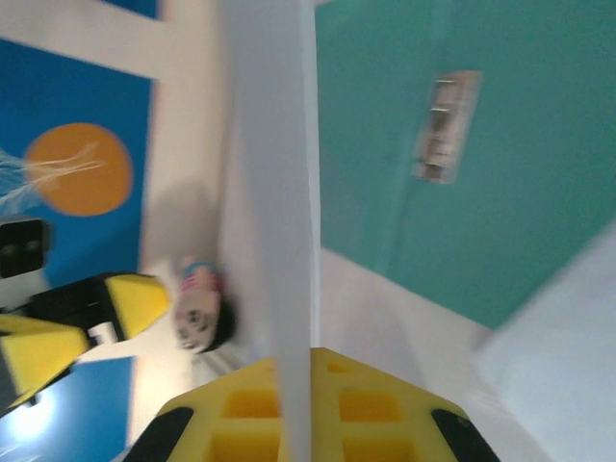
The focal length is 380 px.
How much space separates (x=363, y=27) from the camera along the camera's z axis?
43.9 cm

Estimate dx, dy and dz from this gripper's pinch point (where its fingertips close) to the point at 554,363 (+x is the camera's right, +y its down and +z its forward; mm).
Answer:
(172, 58, 167)

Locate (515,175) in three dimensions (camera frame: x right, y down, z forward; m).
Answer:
(0.161, -0.043, 0.290)

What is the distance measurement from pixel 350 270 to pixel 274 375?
1.196ft

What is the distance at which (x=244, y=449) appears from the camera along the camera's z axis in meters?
0.059

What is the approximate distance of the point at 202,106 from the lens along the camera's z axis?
0.774 metres

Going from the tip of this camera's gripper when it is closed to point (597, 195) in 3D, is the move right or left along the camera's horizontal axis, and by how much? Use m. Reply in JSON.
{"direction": "right", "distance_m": 0.190}

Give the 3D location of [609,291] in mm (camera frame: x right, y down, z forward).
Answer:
(193, 38, 238)

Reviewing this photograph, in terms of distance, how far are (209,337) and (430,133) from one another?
472mm

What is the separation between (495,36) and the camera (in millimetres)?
308

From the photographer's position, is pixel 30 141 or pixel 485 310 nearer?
pixel 485 310

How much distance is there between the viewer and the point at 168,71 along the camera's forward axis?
731mm

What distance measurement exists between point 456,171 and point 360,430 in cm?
31.1

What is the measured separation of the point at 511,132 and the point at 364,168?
0.163 metres

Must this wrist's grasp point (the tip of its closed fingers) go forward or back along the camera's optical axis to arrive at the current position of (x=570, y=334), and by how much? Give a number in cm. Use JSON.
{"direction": "forward", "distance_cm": 16.0}

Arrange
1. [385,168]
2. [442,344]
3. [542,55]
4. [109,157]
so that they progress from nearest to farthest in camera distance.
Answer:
[542,55], [442,344], [385,168], [109,157]

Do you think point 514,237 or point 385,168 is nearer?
point 514,237

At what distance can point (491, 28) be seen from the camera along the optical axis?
12.28 inches

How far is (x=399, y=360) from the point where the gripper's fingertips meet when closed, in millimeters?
306

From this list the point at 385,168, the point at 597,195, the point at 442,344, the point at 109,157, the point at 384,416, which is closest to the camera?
the point at 384,416

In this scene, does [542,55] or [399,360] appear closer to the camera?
[542,55]

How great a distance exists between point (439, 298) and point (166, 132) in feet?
2.018

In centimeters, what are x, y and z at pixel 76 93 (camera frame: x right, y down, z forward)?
(-39.6, -23.7, 64.5)

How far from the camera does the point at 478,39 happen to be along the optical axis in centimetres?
32.0

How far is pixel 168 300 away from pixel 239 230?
1.145 feet

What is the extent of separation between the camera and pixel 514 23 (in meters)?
0.297

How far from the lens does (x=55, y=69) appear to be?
0.624m
